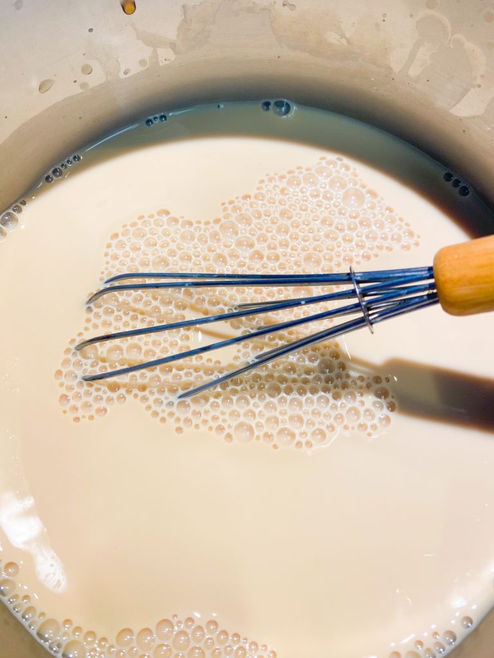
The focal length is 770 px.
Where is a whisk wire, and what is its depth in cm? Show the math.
Location: (367, 304)
Edges: (78, 346), (433, 288)
Size in the image = √((433 − 78)² + (346 − 288)²) = 360 px
Physical size ≈ 12.0 cm
Distance from the camera = focal length × physical size / size in the image = 770 × 12.0 / 360 = 25.7 cm
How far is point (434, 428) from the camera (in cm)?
28.8
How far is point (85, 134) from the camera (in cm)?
33.0
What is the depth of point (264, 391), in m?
0.289
